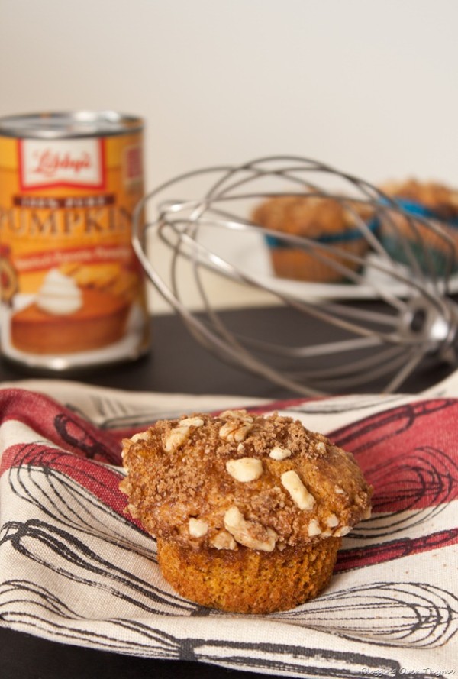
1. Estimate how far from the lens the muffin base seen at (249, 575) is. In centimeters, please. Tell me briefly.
The depth of the muffin base seen at (249, 575) is 44.6 cm.
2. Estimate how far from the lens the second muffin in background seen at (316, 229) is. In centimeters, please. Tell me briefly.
The depth of the second muffin in background seen at (316, 229) is 85.0 cm.
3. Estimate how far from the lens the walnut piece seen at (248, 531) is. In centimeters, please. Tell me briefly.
The depth of the walnut piece seen at (248, 531) is 43.3 cm.
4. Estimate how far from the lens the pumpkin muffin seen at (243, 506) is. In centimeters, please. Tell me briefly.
The depth of the pumpkin muffin seen at (243, 506) is 43.6 cm.
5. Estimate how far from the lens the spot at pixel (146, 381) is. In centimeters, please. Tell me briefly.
The depth of the spot at pixel (146, 381) is 68.1 cm.
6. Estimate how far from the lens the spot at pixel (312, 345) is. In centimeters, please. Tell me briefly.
The depth of the spot at pixel (312, 345) is 75.3 cm.
